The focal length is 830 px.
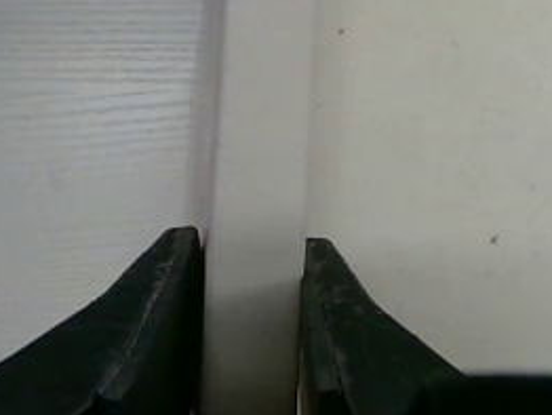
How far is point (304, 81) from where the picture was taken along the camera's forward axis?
12.1 centimetres

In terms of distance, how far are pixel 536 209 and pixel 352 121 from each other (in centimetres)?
4.1

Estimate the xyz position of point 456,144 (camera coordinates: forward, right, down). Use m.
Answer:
(0.158, 0.035, -0.012)

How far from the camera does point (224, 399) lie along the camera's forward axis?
0.394 feet

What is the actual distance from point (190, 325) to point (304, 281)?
17 mm

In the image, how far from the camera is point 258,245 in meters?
0.12

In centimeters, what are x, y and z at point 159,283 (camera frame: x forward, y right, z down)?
(11.5, -1.6, 1.0)

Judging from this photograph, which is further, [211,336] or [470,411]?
[211,336]

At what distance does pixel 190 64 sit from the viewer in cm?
39.6

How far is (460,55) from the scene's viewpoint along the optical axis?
6.22 inches

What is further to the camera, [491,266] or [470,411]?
[491,266]

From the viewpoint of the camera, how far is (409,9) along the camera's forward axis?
15.6cm

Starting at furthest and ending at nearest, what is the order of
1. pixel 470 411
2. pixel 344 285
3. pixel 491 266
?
pixel 491 266
pixel 344 285
pixel 470 411

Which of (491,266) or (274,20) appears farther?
(491,266)

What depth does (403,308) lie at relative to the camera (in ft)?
0.52

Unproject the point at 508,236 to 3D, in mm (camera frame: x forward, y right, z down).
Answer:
(162, 46, 6)

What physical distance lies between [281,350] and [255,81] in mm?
40

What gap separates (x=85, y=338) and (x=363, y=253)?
0.234 ft

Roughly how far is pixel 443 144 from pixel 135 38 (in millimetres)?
265

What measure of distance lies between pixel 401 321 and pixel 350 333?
65 mm

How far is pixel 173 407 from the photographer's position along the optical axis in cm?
10.0

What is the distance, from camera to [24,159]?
1.271ft

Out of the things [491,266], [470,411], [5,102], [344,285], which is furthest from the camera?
[5,102]
